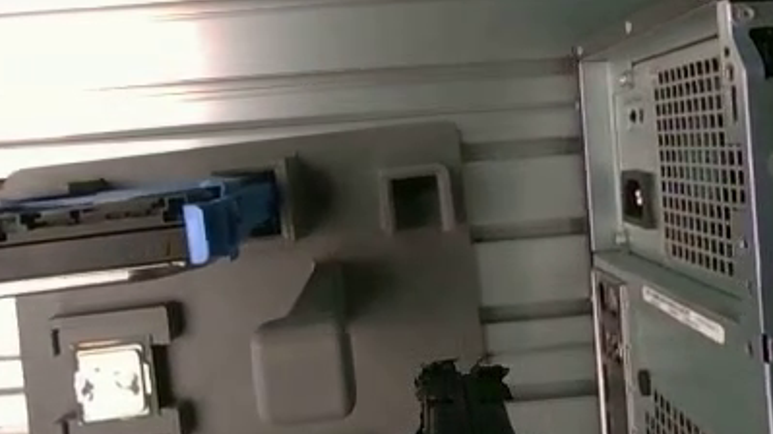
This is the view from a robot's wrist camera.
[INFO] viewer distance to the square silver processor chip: 13.7 inches.
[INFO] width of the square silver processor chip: 1.4 inches.
